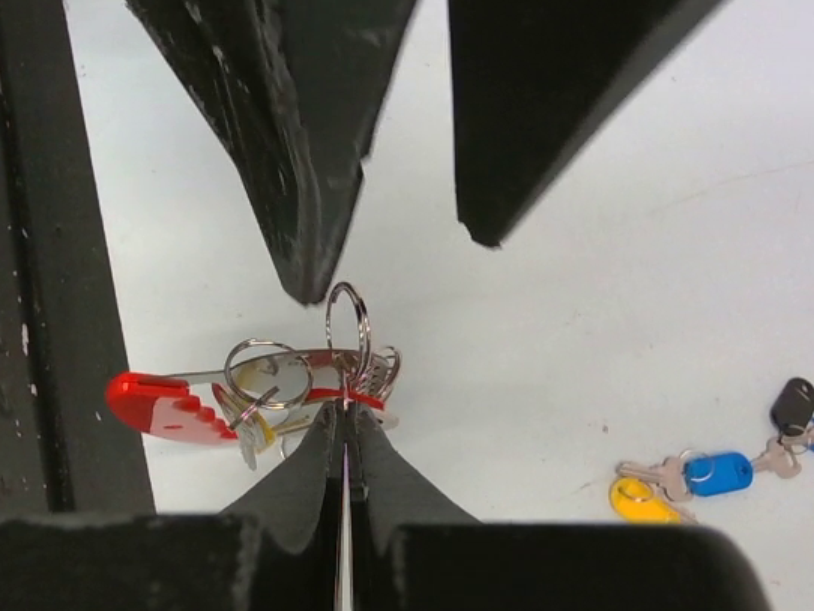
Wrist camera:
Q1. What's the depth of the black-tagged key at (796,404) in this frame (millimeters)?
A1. 373 mm

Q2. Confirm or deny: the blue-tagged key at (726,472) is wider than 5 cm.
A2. No

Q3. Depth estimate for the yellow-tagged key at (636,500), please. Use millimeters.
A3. 318 mm

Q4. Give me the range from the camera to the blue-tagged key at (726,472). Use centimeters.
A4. 34.3 cm

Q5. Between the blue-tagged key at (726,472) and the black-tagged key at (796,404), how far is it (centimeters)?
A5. 8.1 cm

